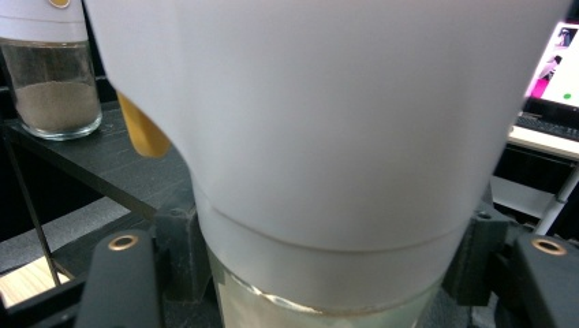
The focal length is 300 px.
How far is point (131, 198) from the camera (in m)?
0.200
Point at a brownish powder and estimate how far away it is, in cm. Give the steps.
Position in the image: (56, 105)
Opposite edges: (56, 83), (60, 130)
Size in the image = √((60 - 56)² + (130 - 83)²) = 47 px
True size ≈ 3.9 cm
Distance = focal length × true size / size in the image = 300 × 3.9 / 47 = 24.9 cm
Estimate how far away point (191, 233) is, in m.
0.074
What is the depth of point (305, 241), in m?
0.055
